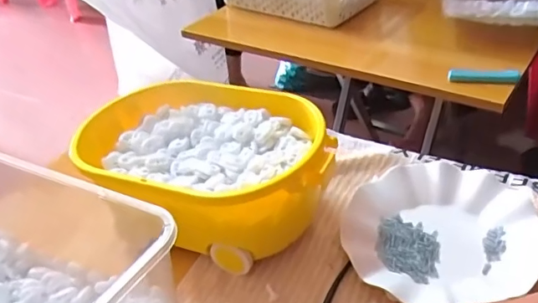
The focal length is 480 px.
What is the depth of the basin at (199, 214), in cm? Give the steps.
Edge pixels: (69, 159), (335, 159)
Physical size ≈ 26.1 cm
Size in pixels = 335 - 69 = 266 px
Distance = focal length × physical size / size in pixels = 480 × 26.1 / 266 = 47.1 cm
